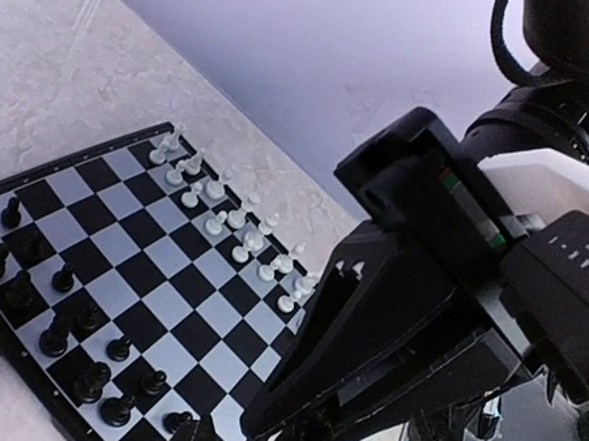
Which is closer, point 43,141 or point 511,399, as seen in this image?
point 43,141

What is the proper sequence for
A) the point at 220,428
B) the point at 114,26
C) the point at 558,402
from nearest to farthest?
the point at 220,428 < the point at 114,26 < the point at 558,402

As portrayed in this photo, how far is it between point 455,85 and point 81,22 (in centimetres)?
49.4

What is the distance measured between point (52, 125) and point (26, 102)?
0.039m

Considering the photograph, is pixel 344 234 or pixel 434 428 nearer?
pixel 434 428

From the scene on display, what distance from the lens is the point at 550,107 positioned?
13.9 centimetres

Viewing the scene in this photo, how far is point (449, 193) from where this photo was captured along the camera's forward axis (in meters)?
0.115

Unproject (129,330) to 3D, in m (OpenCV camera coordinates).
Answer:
(-0.116, 0.078, 0.305)

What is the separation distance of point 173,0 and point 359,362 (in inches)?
27.24

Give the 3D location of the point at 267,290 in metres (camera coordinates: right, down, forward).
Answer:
(-0.025, 0.063, 0.414)

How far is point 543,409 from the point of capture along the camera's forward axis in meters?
0.619

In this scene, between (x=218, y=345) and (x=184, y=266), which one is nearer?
(x=218, y=345)

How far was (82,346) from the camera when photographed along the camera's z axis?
0.275m

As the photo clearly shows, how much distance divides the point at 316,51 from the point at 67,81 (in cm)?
33.9

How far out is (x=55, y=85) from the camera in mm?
420

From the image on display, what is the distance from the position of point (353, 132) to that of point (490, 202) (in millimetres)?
548

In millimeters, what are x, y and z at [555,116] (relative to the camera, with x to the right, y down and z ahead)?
(89, -35, 137)

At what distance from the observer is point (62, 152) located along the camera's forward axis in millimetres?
379

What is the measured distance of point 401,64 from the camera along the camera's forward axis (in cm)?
58.1

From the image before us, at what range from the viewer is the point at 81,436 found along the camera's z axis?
0.239 m

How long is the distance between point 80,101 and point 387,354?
428mm

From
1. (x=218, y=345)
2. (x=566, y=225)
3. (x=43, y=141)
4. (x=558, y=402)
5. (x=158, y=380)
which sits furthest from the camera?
(x=558, y=402)

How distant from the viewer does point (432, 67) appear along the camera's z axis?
22.34 inches
